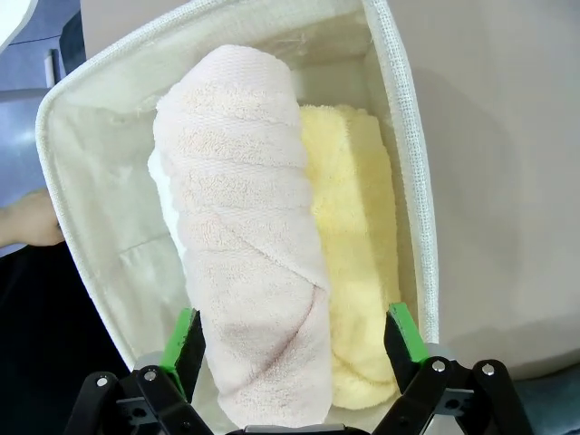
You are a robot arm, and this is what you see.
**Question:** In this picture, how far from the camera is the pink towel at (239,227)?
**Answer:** About 14.0 centimeters from the camera.

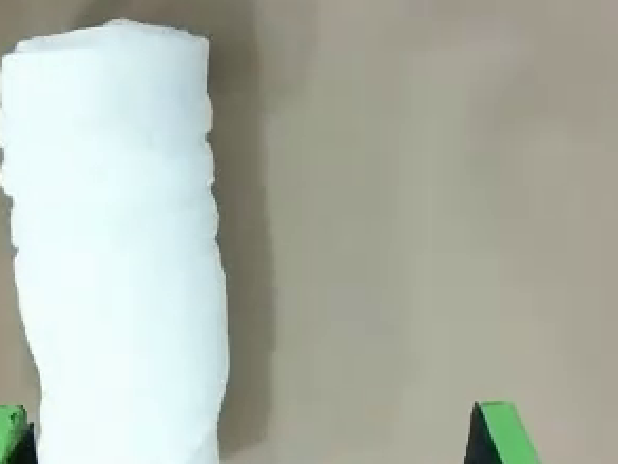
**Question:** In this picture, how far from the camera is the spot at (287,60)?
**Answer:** About 30.6 centimeters from the camera.

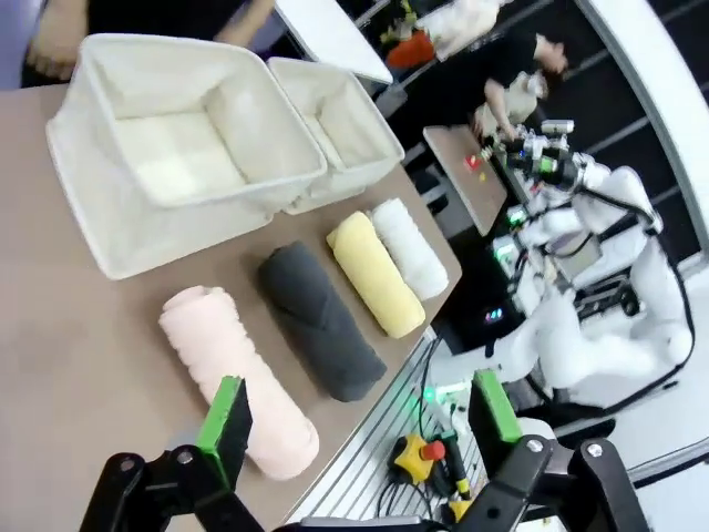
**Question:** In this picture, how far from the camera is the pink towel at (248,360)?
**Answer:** About 37.5 centimeters from the camera.

